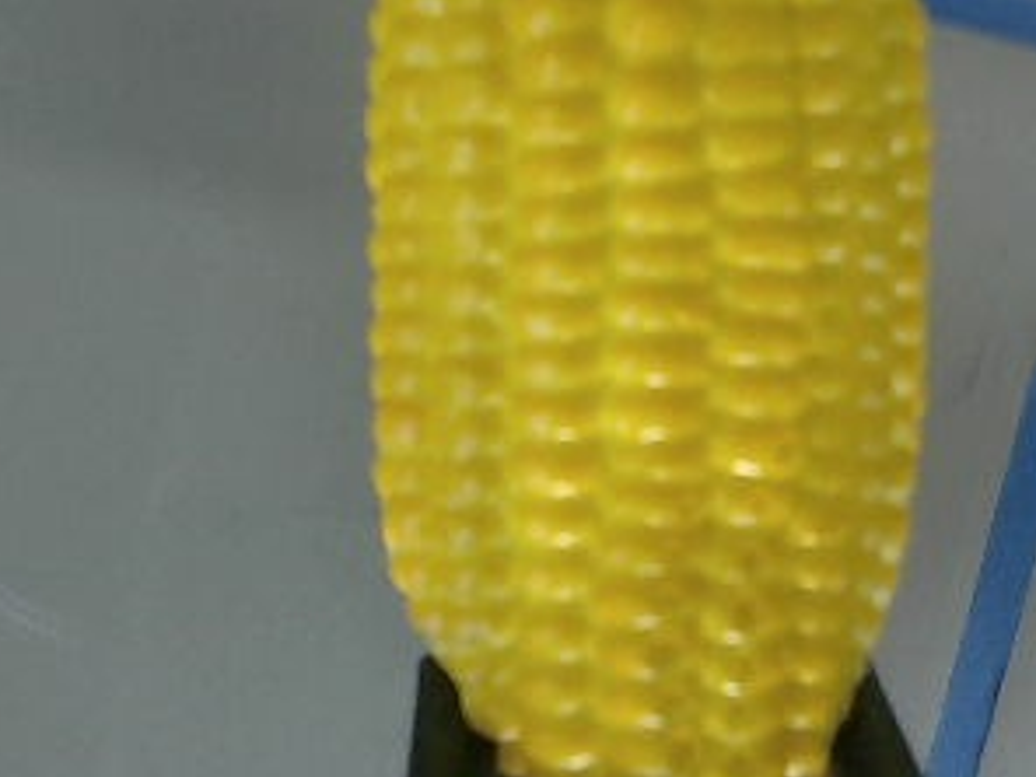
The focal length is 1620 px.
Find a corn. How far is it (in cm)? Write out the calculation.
Position in the image: (649, 127)
Endpoints: (376, 397), (922, 397)
Span in pixels = 922 − 376 = 546 px
Actual span ≈ 4.9 cm
Distance = focal length × actual span / span in pixels = 1620 × 4.9 / 546 = 14.5 cm
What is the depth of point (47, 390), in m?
0.313
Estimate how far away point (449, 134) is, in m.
0.142
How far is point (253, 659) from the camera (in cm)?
31.4
